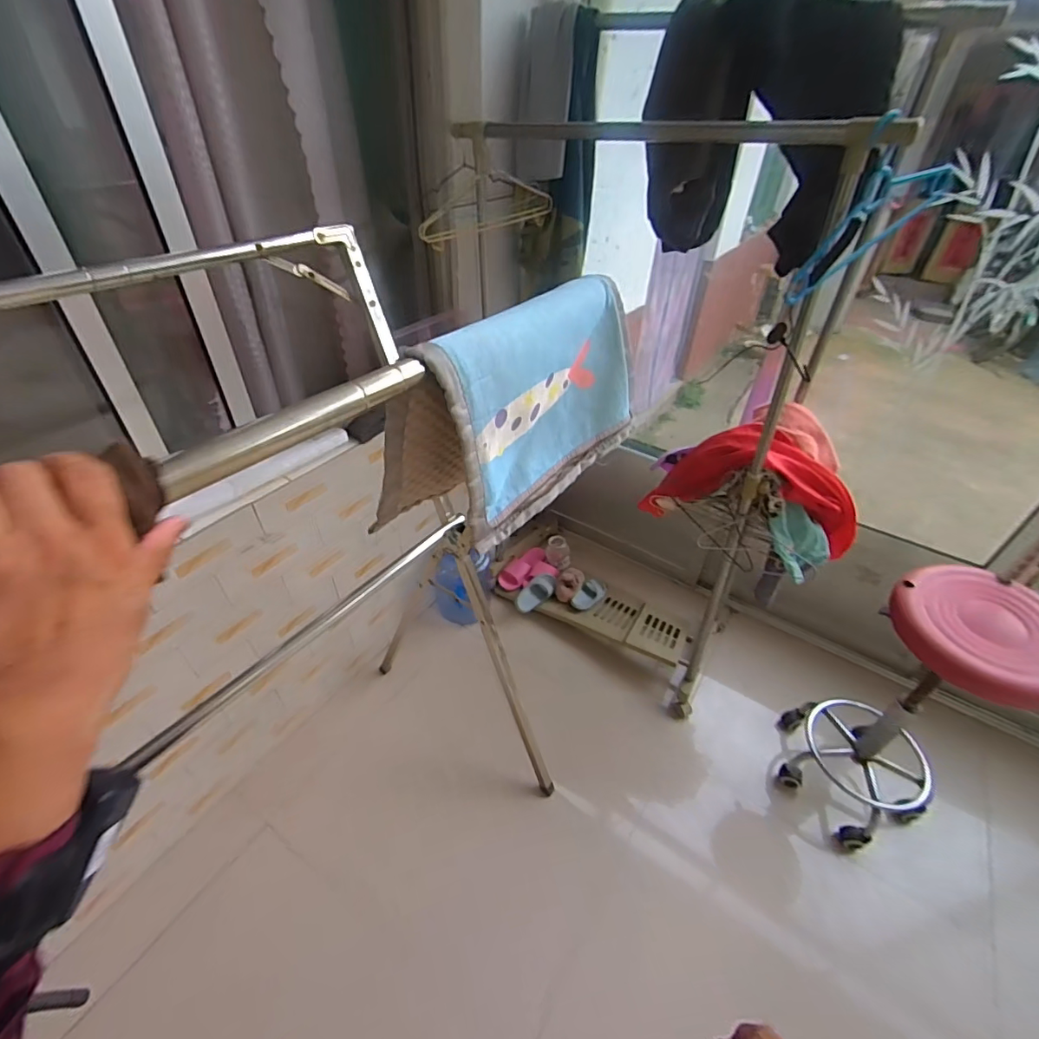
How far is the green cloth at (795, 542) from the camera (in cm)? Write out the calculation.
Opposite edges: (778, 504), (827, 561)
Actual size parallel to the image plane: about 17.2 cm
Size in the image = sqrt((827 - 778)^2 + (561 - 504)^2) = 75 px
Focal length: about 500 px
Distance = focal length * actual size / size in the image = 500 * 17.2 / 75 = 114.7 cm
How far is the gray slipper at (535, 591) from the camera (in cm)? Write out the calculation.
Opposite edges: (517, 611), (553, 575)
Actual size parallel to the image plane: about 18.8 cm
Size in the image = sqrt((553 - 517)^2 + (611 - 575)^2) = 51 px
Distance = focal length * actual size / size in the image = 500 * 18.8 / 51 = 184.3 cm
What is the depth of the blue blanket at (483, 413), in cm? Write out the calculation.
Opposite edges: (492, 315), (492, 549)
Actual size parallel to the image plane: about 28.1 cm
Size in the image = 549 - 315 = 234 px
Distance = focal length * actual size / size in the image = 500 * 28.1 / 234 = 60.0 cm
